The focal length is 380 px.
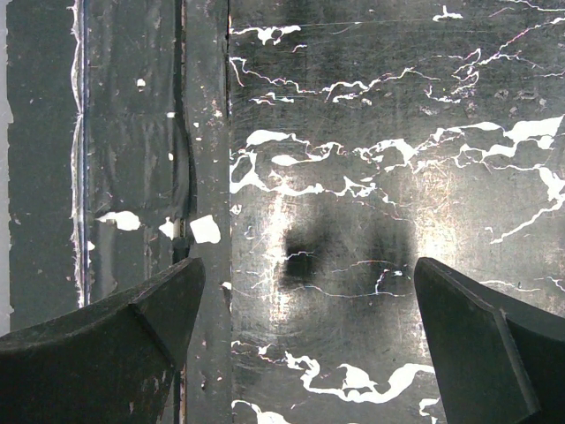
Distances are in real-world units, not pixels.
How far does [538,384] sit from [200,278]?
0.115 meters

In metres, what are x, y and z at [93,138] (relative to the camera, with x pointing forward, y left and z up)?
(0.264, 0.125, 0.049)

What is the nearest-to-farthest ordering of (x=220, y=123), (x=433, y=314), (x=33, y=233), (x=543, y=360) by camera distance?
(x=543, y=360), (x=433, y=314), (x=220, y=123), (x=33, y=233)

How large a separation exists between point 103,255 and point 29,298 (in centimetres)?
6.2

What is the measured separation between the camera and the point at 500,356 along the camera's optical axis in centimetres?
7.9

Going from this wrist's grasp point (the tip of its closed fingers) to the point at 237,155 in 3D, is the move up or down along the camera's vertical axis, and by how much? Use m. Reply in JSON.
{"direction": "up", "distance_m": 0.056}

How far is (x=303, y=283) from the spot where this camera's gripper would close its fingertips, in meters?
0.090

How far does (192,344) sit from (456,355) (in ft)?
0.656

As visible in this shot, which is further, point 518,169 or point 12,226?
point 12,226

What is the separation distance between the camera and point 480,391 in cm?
8.9

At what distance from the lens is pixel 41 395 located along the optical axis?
6.3 cm

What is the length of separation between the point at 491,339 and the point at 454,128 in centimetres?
16.2

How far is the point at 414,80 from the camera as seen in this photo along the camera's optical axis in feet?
0.721

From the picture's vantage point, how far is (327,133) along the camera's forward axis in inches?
9.10

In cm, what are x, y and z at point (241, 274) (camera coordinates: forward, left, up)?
(24.3, 2.5, -3.9)

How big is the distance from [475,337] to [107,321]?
0.087 m

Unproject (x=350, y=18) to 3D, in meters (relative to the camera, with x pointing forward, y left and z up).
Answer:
(0.227, -0.041, 0.116)

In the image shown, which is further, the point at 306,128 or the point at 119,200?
the point at 119,200

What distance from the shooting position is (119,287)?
10.38 inches

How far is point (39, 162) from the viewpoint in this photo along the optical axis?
270 mm

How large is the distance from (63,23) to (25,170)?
10.1 cm

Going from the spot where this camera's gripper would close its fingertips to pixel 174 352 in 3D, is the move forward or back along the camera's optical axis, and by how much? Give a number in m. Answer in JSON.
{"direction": "back", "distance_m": 0.029}

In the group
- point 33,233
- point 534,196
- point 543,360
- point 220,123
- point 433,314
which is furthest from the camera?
point 33,233

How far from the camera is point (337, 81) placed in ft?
0.753

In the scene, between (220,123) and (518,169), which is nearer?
(518,169)

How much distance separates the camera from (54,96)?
0.877 feet

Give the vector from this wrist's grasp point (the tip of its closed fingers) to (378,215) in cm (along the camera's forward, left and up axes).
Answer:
(7.6, -4.7, 1.8)
